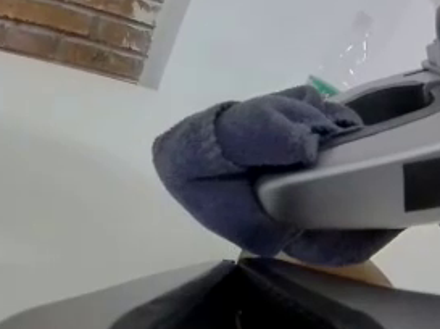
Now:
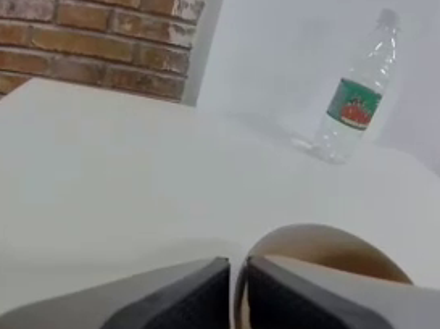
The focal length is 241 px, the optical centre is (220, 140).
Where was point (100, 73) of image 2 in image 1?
[53, 45]
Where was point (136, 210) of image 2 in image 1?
[98, 207]
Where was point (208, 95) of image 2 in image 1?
[171, 79]
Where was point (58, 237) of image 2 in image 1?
[11, 242]
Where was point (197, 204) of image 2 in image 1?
[163, 198]
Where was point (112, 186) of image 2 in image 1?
[69, 178]
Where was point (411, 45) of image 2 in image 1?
[374, 49]
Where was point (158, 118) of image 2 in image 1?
[118, 101]
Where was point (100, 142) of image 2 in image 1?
[55, 126]
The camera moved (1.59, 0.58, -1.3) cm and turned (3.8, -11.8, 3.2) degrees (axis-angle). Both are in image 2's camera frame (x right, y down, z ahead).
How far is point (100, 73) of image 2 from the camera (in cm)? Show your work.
Same point in image 1: (53, 45)
Lens distortion: too large to triangulate
Depth ~ 46.6 cm
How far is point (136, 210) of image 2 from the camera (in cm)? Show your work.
Same point in image 1: (98, 207)
Lens distortion: too large to triangulate
Depth ~ 16.9 cm
